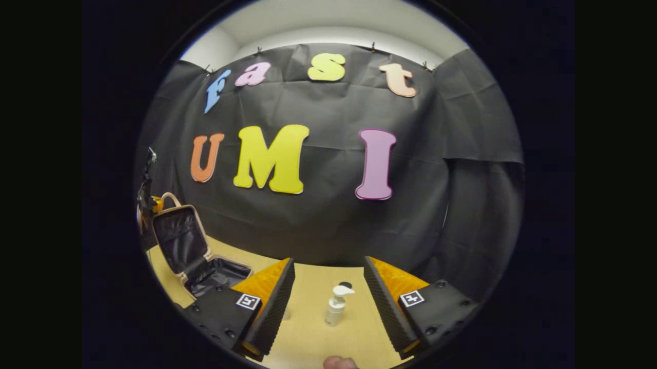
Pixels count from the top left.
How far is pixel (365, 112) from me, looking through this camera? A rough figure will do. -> Maybe 25 in.
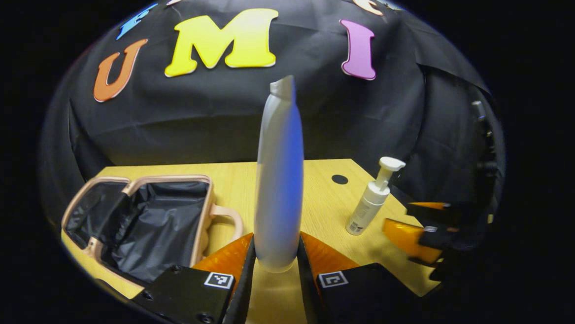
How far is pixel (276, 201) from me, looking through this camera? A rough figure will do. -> Maybe 3 in.
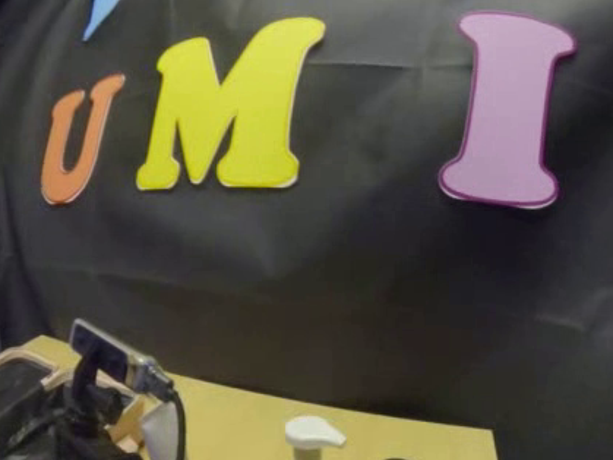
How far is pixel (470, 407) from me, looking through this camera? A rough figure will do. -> Maybe 27 in.
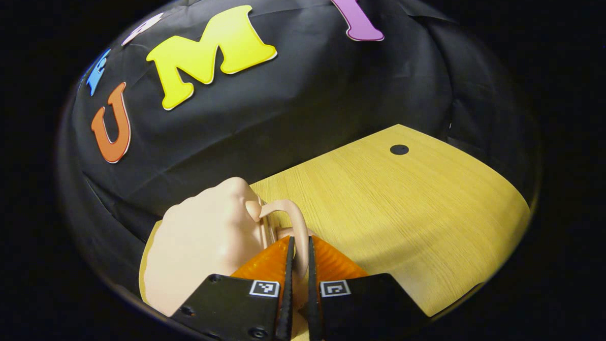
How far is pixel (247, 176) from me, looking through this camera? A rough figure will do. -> Maybe 18 in.
